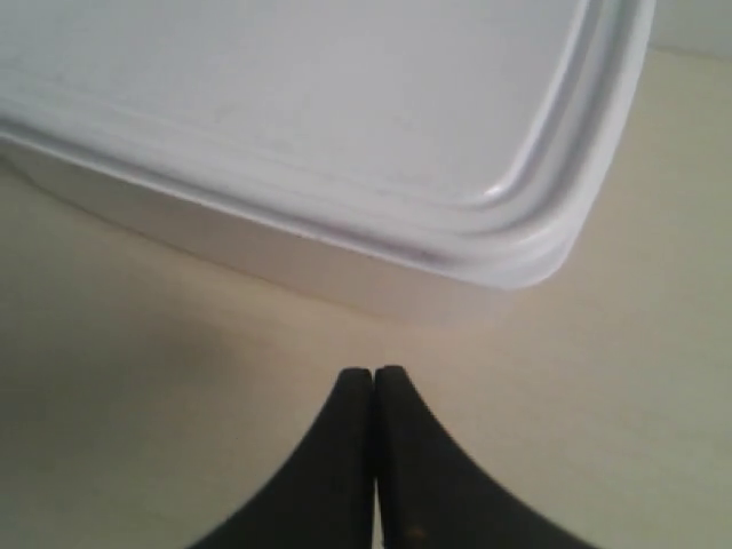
Distance of point (257, 531) from camera < 3.5 cm? Reply YES or NO.

NO.

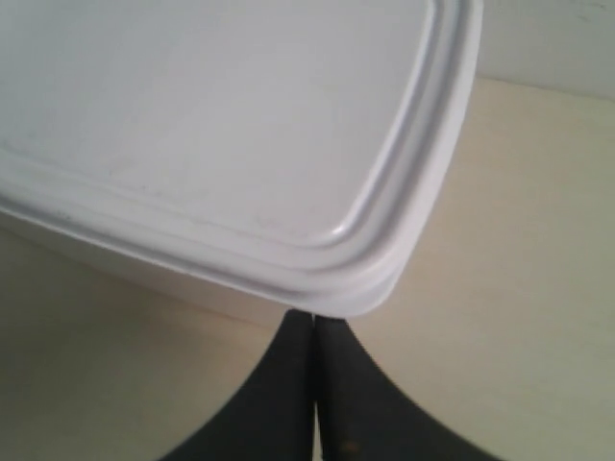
Distance of point (579, 246) from camera < 7.6 cm? Reply YES or NO.

NO.

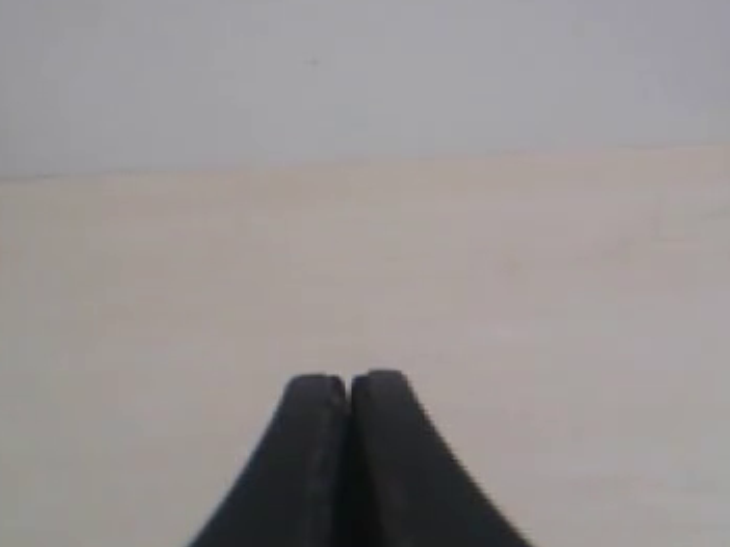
Distance of point (198, 57) from camera < 30 cm? Reply YES or NO.

NO.

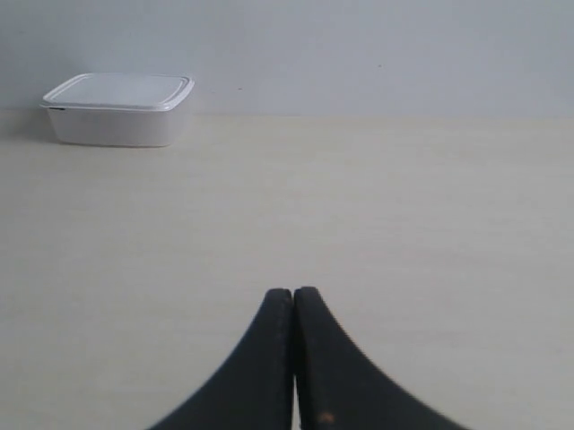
Distance of point (38, 53) from camera < 90 cm? Reply YES or NO.

YES.

